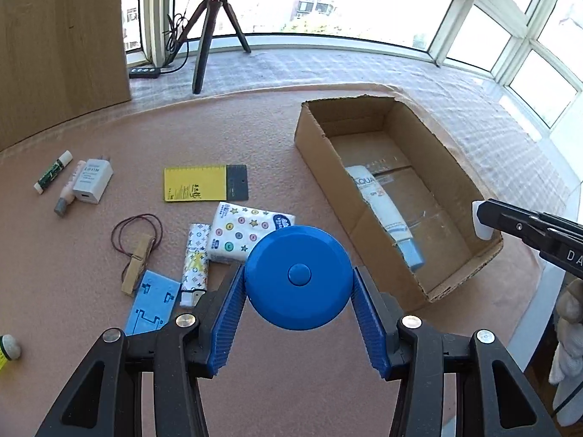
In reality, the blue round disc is 5 centimetres wide.
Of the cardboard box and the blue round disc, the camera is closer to the blue round disc.
